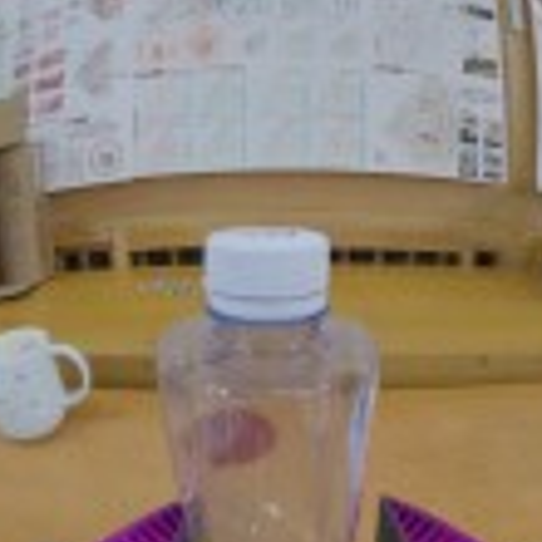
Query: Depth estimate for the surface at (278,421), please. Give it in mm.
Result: roughly 100 mm
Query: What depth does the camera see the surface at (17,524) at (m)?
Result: roughly 0.26 m
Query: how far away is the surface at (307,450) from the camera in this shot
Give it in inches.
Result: roughly 4 in
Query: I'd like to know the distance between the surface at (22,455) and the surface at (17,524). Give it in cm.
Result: roughly 10 cm
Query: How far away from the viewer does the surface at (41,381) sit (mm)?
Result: roughly 372 mm
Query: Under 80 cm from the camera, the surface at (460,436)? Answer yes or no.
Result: yes
